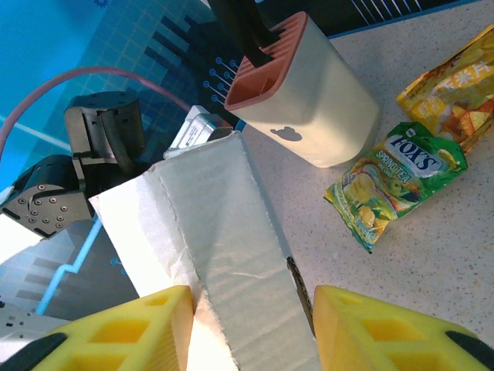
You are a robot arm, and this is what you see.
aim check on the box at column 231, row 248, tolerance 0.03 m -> Yes
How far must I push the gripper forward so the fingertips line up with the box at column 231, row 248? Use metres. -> 0.007 m
